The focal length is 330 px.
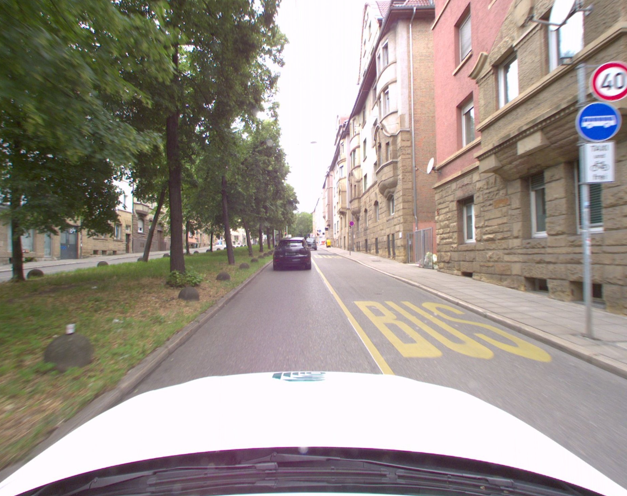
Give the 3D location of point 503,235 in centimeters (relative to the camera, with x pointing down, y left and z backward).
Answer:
(-39, -581, -1043)

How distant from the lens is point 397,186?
21.1 m

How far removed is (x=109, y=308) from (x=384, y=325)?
537 centimetres

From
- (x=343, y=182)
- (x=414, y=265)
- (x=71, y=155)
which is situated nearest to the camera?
(x=71, y=155)

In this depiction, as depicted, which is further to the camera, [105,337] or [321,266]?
[321,266]

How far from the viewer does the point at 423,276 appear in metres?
13.0

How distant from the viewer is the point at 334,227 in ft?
191

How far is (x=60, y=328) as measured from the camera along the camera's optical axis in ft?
15.9

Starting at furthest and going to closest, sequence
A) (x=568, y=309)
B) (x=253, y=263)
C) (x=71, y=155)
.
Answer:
(x=253, y=263) > (x=568, y=309) > (x=71, y=155)

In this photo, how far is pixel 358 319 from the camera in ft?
21.8

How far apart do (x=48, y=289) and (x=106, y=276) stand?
8.20ft

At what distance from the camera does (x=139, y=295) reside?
306 inches

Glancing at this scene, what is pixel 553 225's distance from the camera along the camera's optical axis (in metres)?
8.49

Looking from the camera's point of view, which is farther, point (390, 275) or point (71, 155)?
point (390, 275)

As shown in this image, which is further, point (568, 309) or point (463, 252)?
point (463, 252)

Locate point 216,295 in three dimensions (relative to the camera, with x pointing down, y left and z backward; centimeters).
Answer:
(126, 265, -874)

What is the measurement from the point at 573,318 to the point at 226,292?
25.6ft

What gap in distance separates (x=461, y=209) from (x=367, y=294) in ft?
20.7

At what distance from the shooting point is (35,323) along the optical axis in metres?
4.97

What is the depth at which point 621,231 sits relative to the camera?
6.80 meters

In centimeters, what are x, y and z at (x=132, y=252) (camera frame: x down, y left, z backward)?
(45, 2037, -3563)

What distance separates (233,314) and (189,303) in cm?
114

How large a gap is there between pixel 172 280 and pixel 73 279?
11.4 ft
